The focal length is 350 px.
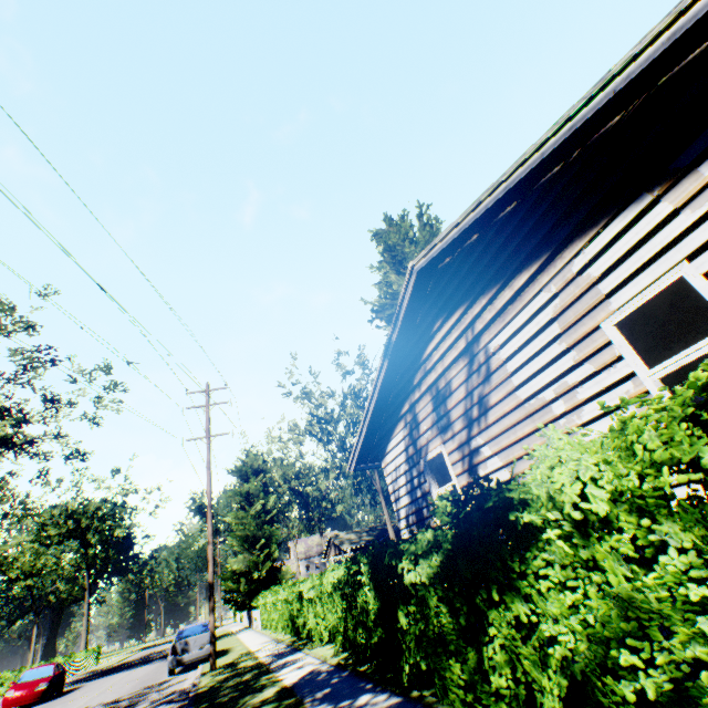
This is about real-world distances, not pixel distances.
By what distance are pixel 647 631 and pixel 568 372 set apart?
9.94 ft

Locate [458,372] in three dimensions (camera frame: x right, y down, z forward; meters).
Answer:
(2.04, 0.36, 6.90)

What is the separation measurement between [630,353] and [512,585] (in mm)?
2856

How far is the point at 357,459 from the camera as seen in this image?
34.7 feet

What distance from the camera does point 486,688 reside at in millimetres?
3922

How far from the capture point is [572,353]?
472cm

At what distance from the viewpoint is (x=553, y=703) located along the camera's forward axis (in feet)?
9.45

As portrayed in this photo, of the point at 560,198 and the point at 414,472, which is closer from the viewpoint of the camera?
the point at 560,198

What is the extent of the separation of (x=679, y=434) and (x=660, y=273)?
254cm

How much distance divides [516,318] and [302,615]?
14.3 m

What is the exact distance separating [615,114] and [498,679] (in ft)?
20.8

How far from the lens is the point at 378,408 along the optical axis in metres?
9.67

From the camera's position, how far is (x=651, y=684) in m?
2.29

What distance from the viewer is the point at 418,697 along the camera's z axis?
16.4 feet

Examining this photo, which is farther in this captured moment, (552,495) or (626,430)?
(552,495)

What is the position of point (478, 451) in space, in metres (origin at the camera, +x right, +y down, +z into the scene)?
(2.26, 1.78, 6.44)

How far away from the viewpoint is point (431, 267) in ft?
24.2

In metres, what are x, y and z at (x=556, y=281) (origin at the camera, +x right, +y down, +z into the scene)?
(2.81, -1.00, 4.91)

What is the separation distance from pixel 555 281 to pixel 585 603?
3790mm

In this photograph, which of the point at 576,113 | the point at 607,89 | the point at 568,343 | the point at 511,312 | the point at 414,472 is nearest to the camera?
the point at 607,89

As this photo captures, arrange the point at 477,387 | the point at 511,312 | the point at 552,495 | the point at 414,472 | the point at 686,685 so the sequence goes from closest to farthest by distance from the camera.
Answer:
the point at 686,685
the point at 552,495
the point at 511,312
the point at 477,387
the point at 414,472

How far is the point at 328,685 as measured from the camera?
6859mm

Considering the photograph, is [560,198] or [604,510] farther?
[560,198]
